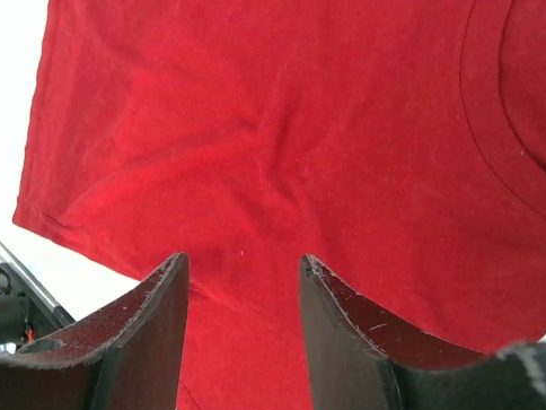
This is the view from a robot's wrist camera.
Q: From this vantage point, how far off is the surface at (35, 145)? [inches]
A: 22.4 in.
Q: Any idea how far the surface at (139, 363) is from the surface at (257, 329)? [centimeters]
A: The distance is about 26.5 cm.
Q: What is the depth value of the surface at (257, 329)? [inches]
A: Somewhere near 13.2 in.
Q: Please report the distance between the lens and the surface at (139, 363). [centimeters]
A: I'd estimate 7.8 cm.
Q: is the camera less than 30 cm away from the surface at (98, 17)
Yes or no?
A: No.
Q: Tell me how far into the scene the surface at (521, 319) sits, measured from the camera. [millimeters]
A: 229 mm, roughly.
